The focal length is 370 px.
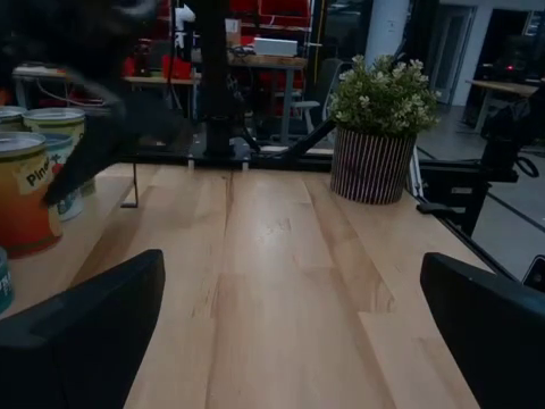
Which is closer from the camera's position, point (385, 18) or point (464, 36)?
point (385, 18)

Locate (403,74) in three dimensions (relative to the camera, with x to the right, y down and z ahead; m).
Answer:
(0.195, -0.193, 0.550)

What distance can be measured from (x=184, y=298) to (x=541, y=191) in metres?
3.547

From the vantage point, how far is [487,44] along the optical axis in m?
4.462

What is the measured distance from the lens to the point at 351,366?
294 millimetres

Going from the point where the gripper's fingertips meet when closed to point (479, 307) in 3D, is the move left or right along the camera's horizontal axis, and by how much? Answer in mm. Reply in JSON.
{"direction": "right", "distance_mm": 39}

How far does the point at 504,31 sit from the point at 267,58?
356.0 cm

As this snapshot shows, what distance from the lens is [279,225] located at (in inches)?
20.30

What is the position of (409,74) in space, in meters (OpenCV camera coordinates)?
(0.203, -0.193, 0.549)

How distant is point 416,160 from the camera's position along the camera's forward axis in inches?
26.19

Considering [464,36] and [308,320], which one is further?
[464,36]

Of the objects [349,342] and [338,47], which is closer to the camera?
[349,342]

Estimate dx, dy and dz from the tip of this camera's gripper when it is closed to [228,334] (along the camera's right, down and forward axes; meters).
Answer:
(-0.047, 0.092, 0.207)

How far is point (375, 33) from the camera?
160.24 inches

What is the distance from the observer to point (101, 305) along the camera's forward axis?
0.071 metres

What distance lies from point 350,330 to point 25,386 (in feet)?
1.025

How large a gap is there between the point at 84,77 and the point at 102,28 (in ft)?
0.099

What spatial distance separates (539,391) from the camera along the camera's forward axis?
0.069 metres

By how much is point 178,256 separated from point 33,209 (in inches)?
6.14

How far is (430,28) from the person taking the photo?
0.603 meters

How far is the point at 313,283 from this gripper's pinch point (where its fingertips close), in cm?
29.5

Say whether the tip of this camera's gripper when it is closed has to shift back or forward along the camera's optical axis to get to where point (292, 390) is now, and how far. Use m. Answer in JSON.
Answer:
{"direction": "forward", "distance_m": 0.160}

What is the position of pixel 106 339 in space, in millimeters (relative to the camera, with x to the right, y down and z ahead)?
(-33, 27, 73)

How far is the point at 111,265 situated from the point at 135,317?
0.343m

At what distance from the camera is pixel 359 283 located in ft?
1.316

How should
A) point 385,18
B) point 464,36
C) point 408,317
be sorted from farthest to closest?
1. point 464,36
2. point 385,18
3. point 408,317

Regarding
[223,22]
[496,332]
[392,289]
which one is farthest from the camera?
[223,22]
